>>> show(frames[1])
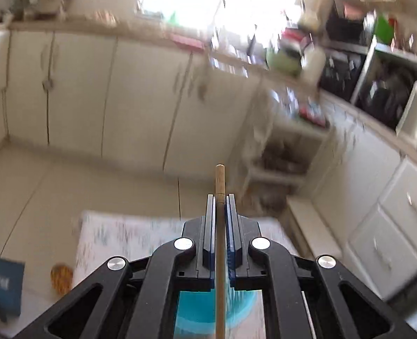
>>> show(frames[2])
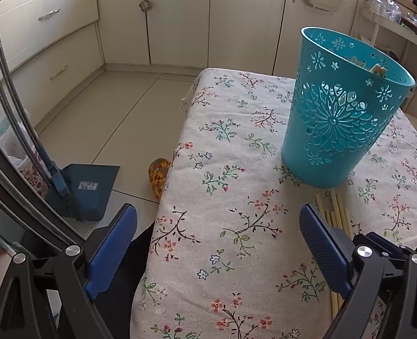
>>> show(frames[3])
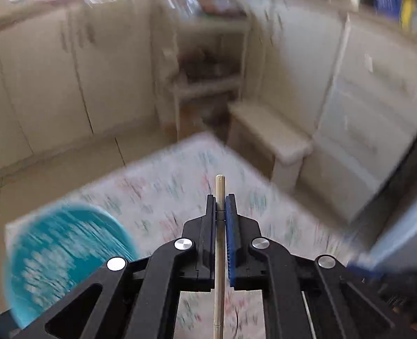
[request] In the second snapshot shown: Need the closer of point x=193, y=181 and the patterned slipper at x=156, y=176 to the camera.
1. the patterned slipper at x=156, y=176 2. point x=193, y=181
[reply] 2.
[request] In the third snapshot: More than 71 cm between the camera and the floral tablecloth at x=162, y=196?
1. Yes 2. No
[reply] 2.
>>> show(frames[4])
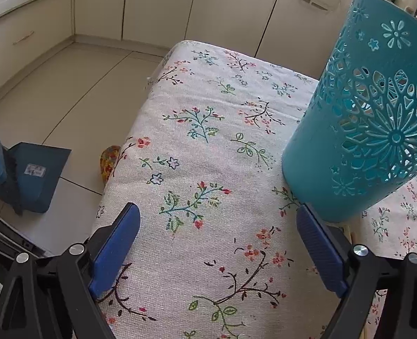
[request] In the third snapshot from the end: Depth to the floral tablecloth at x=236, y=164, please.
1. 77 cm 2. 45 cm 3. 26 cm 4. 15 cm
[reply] 3.
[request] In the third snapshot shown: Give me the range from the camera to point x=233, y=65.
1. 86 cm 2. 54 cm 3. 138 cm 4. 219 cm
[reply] 1.
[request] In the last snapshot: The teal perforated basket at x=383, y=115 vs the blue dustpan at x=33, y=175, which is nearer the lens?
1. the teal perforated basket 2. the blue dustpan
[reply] 1.
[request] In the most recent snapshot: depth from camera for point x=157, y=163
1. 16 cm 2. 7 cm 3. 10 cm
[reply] 1.
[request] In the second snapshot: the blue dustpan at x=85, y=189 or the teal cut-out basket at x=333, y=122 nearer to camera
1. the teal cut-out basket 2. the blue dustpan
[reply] 1.
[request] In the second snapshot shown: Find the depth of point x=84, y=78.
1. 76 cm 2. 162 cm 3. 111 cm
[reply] 3.
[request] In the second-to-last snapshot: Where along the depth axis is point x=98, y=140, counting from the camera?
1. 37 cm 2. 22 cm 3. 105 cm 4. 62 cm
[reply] 3.
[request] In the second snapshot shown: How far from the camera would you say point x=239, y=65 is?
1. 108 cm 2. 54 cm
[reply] 1.
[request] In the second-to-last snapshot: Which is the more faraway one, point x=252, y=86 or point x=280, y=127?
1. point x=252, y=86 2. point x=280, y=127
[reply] 1.
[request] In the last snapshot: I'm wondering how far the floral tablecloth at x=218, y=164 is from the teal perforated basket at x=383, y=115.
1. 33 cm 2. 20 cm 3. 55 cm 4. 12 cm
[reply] 4.
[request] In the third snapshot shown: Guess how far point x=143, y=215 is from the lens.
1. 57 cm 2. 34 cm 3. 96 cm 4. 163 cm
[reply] 2.
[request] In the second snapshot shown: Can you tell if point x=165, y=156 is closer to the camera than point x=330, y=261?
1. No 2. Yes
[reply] 1.
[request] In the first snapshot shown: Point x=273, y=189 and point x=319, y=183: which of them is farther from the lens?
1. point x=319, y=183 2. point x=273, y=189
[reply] 2.
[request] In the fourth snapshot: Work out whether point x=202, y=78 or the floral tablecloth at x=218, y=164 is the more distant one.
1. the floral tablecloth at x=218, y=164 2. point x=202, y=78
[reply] 2.
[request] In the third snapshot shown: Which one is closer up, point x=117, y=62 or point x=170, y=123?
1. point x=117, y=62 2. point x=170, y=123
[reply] 1.
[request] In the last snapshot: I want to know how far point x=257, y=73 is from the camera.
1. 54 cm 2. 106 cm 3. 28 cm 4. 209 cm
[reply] 3.
